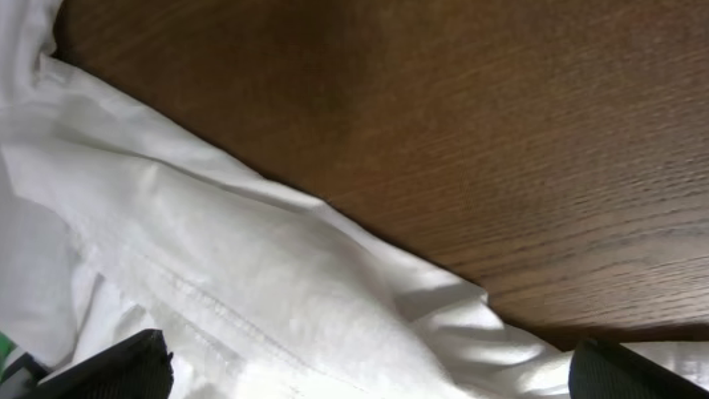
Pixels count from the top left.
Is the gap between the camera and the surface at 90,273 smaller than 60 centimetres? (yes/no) yes
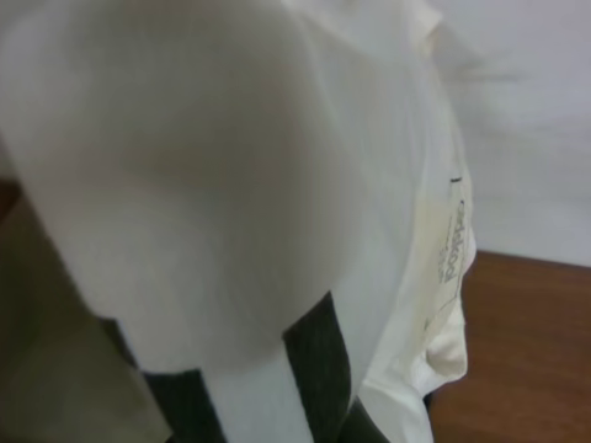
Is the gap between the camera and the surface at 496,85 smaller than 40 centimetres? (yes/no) yes
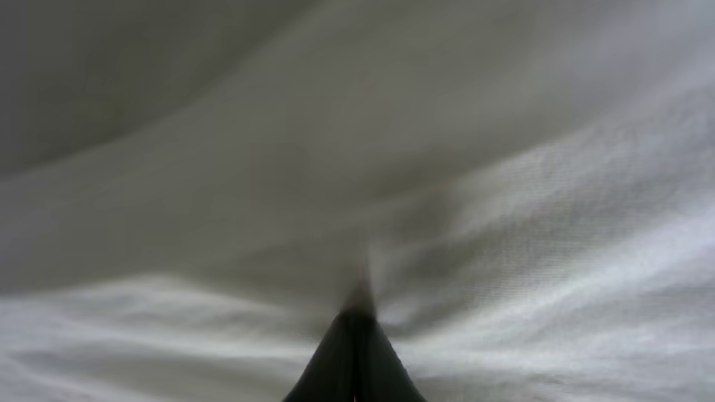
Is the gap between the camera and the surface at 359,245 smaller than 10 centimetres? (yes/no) yes
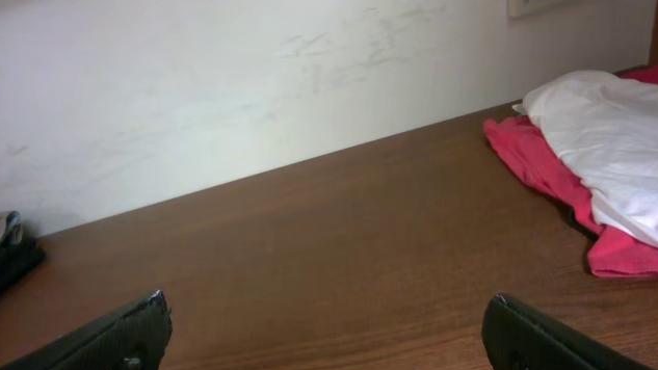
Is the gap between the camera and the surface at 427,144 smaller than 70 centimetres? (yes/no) yes
